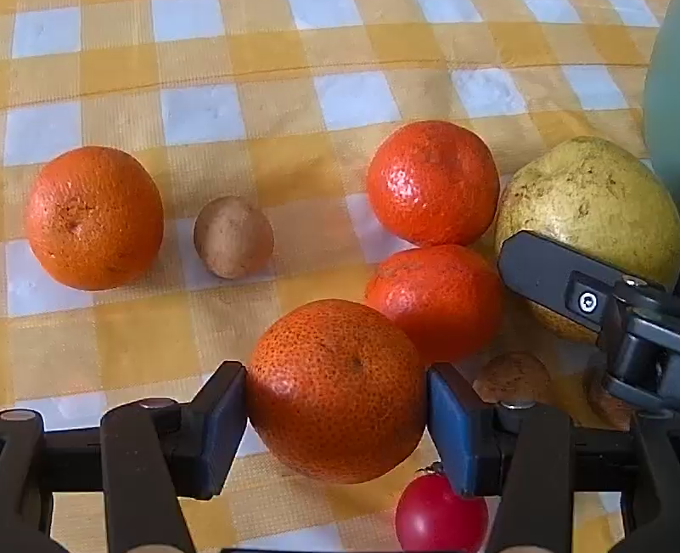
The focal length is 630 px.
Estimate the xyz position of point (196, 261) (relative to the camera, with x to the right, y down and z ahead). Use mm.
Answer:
(-49, -5, 214)

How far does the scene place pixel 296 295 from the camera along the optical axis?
0.216 metres

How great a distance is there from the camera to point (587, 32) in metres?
0.302

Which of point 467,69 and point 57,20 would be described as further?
point 467,69

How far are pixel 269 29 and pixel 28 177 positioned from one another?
0.121 meters

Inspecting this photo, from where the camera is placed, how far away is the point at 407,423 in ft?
0.457

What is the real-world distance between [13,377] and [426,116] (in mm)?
188

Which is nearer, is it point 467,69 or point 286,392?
point 286,392

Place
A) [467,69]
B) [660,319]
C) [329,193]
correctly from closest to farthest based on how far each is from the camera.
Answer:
[660,319] → [329,193] → [467,69]

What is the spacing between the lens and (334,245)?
22.6cm

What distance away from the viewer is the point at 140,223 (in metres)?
0.185

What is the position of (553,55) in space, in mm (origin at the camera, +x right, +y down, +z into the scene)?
(106, -108, 288)

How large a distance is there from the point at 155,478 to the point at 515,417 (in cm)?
6.2

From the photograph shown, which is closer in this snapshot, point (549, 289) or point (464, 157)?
point (549, 289)

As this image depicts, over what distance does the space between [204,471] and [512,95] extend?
22.8cm

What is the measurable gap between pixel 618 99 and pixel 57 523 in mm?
302

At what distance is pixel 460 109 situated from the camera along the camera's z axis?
0.262 metres

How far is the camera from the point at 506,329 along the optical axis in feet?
0.733

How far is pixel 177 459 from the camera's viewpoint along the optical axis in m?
0.101

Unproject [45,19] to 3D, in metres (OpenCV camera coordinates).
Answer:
(-0.130, -0.111, 0.240)

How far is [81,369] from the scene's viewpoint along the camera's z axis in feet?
0.630

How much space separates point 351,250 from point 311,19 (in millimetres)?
113

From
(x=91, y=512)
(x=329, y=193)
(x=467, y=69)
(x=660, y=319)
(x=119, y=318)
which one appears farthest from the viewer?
(x=467, y=69)
